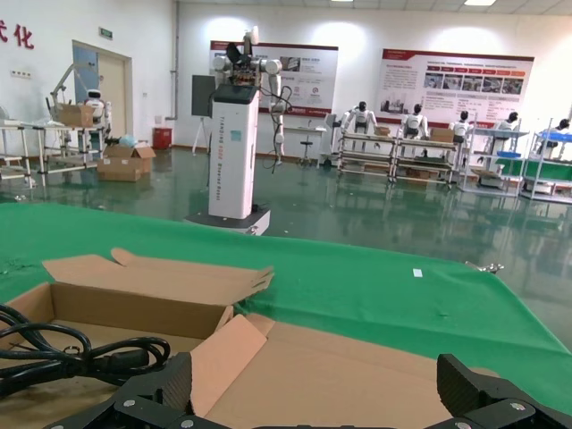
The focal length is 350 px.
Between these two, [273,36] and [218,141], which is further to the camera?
[273,36]

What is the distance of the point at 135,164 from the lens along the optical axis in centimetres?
475.4

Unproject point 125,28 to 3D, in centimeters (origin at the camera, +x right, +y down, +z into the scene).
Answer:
(-270.7, -314.5, 577.7)

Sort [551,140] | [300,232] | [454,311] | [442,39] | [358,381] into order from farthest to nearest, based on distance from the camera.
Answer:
[442,39]
[551,140]
[300,232]
[454,311]
[358,381]

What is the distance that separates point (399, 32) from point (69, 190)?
5.601 metres

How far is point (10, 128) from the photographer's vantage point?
381.5cm

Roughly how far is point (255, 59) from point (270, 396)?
256.7 cm

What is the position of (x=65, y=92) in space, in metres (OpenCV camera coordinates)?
(-3.184, -1.780, 4.962)

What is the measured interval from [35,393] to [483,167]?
6269 millimetres

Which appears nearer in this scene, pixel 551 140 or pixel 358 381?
pixel 358 381

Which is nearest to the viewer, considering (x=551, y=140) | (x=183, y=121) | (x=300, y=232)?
(x=300, y=232)

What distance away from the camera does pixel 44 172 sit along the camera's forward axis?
432.2cm

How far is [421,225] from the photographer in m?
3.737

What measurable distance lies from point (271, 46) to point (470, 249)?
4983 millimetres

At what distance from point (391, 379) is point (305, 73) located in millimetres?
6484

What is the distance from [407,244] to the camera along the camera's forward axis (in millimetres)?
3175

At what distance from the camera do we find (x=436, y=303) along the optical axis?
587mm

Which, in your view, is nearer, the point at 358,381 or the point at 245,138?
the point at 358,381

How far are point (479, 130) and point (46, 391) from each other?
6351 millimetres

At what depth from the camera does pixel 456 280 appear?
0.675 meters

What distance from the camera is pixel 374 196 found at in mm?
4813

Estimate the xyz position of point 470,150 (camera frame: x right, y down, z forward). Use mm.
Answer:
(2899, -1049, 5523)

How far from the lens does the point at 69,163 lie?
489.1cm
